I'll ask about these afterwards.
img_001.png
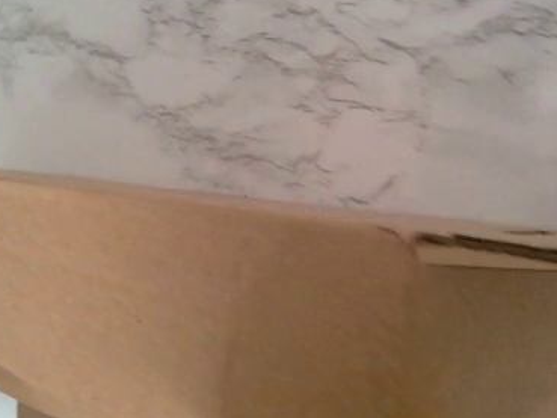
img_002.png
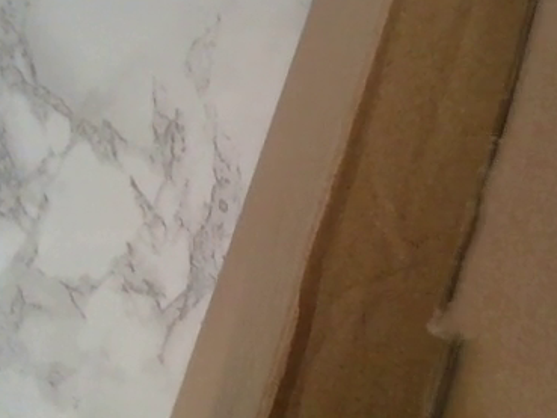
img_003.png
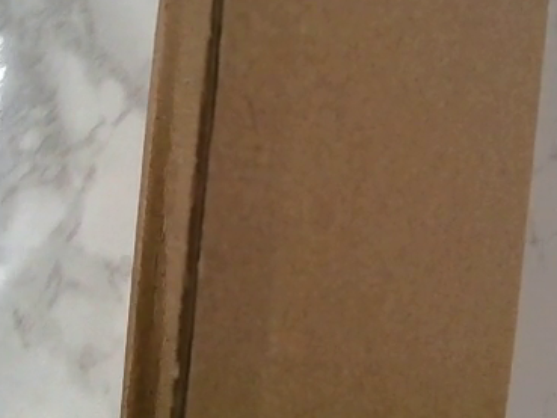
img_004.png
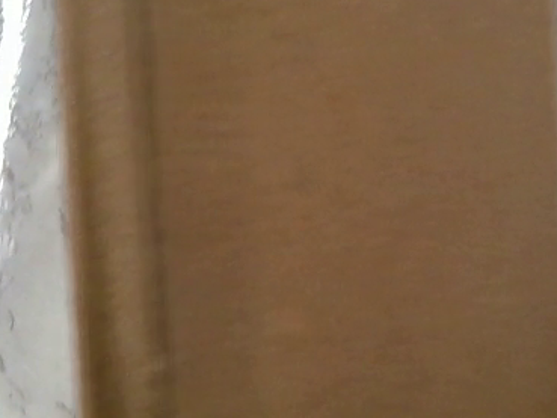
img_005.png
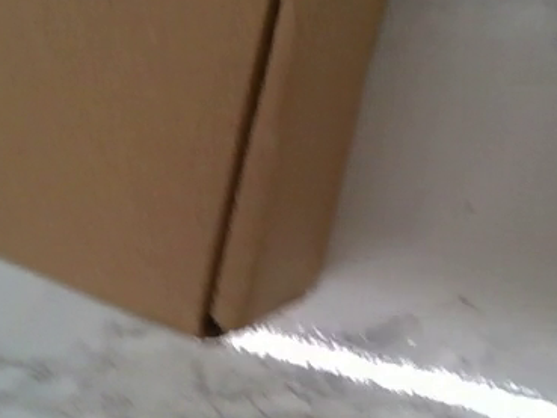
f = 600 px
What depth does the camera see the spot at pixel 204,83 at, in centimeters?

Around 12.4 cm.

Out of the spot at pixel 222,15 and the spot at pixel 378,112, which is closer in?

That's the spot at pixel 222,15.

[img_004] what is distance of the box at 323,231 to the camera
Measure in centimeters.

That's 20.8 cm.

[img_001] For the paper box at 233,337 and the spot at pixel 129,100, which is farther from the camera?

That would be the spot at pixel 129,100.

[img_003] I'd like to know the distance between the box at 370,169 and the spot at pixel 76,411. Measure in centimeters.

approx 20.3 cm

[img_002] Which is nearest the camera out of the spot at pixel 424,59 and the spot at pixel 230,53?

The spot at pixel 424,59 sits closer.

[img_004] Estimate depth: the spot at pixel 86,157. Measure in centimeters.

The camera is 21.2 cm from the spot at pixel 86,157.

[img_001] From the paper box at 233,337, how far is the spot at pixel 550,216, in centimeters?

Approximately 16.7 cm.

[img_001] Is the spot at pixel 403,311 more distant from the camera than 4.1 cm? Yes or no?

yes

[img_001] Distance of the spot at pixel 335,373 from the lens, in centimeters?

About 8.8 cm.

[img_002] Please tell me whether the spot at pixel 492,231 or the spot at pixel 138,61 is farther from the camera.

The spot at pixel 138,61 is the more distant one.

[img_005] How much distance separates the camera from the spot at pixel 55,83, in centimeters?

That's 14.1 cm.

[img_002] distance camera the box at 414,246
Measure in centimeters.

10.1 cm from the camera.

